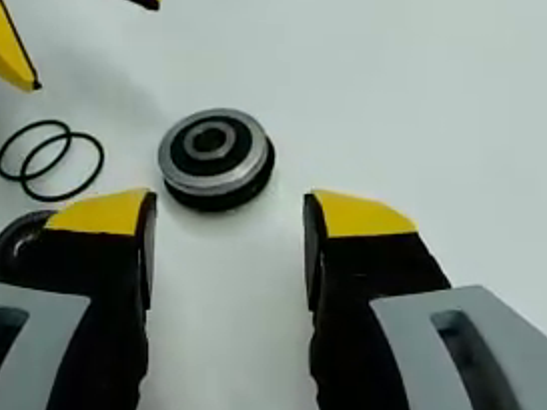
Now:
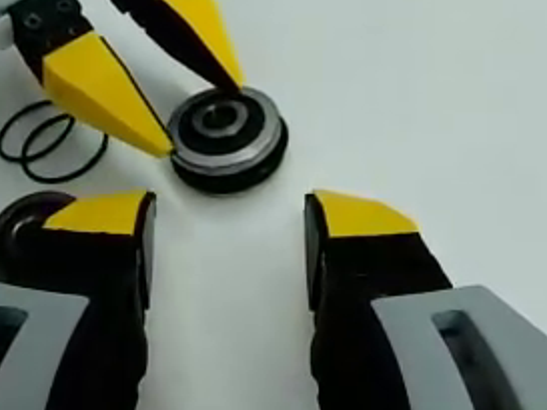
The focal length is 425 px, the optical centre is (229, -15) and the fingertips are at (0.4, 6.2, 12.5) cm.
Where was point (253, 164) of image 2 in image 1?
[242, 184]
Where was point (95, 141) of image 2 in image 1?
[92, 159]
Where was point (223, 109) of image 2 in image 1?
[212, 131]
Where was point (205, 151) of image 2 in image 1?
[195, 172]
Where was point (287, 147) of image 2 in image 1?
[274, 166]
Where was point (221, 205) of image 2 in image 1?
[212, 222]
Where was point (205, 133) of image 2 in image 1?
[195, 155]
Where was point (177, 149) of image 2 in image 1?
[169, 170]
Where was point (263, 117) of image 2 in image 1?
[250, 139]
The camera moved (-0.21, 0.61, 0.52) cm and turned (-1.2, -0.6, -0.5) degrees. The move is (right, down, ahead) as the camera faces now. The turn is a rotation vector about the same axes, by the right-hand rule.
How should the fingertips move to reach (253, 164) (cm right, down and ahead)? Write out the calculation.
In image 1: (242, 184)
Lens distortion: too large to triangulate
Depth by eye: about 12.9 cm
Right of the camera: about 0.8 cm
Down from the camera: about 5.8 cm
From the fingertips = (right, down, depth) - fingertips = (0.8, 5.8, 12.9) - (0.4, 6.2, 12.5) = (0.4, -0.4, 0.4) cm
Between the fingers? yes
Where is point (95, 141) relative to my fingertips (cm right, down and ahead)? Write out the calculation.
In image 1: (92, 159)
Lens distortion: too large to triangulate
Depth by eye: about 17.1 cm
Right of the camera: about -5.9 cm
Down from the camera: about 6.8 cm
From the fingertips = (right, down, depth) - fingertips = (-5.9, 6.8, 17.1) - (0.4, 6.2, 12.5) = (-6.3, 0.6, 4.6) cm
Between the fingers? no
